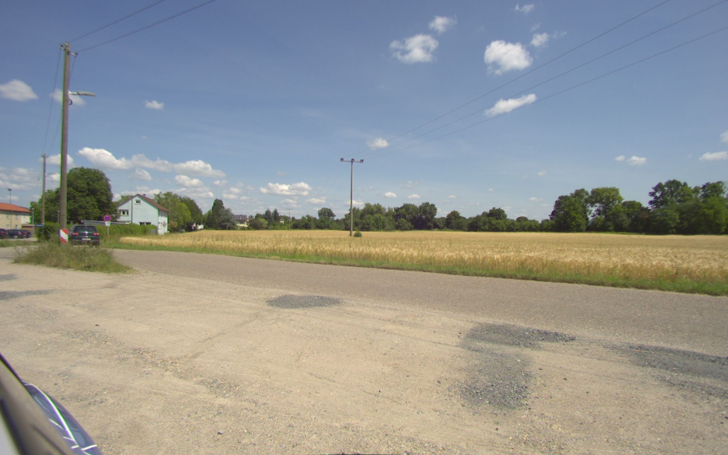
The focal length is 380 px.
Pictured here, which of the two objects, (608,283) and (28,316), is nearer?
(28,316)

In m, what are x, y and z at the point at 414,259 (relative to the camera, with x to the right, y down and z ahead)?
(2.08, 1.20, 13.86)

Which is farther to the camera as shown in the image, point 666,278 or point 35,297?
point 666,278

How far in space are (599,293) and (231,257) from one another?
14896mm

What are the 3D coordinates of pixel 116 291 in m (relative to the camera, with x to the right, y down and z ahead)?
(-5.56, 1.45, 8.70)

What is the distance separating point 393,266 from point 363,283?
332 cm

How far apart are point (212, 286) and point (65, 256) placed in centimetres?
767

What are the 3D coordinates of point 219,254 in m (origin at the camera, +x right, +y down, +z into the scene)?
(-6.98, 1.38, 19.05)

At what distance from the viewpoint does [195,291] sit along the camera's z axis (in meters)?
8.72

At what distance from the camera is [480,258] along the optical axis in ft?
40.8

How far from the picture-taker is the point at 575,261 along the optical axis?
432 inches

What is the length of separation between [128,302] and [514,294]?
7.76 meters

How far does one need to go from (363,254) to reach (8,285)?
10500 millimetres

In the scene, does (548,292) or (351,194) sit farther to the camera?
(351,194)

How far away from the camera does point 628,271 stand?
10421 millimetres

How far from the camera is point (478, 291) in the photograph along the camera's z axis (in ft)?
26.4

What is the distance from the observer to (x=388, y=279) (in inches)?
393

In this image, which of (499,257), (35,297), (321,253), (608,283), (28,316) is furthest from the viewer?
(321,253)

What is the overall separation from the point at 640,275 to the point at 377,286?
24.2 ft

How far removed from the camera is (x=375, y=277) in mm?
10464

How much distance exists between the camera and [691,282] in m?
8.72

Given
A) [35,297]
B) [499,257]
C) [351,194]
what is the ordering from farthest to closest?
[351,194], [499,257], [35,297]

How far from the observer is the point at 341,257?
1549 cm
